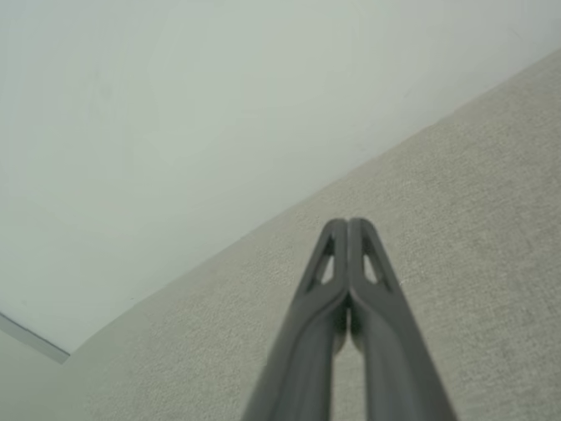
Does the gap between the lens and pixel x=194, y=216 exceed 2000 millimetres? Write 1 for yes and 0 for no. 0
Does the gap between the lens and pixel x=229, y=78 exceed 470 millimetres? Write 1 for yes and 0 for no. 1
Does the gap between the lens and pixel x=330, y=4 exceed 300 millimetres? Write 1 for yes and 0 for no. 1
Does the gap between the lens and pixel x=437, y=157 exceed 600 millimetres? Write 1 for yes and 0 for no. 0
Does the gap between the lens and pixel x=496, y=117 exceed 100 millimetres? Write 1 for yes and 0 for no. 1
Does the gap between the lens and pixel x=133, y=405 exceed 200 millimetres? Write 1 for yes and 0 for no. 1
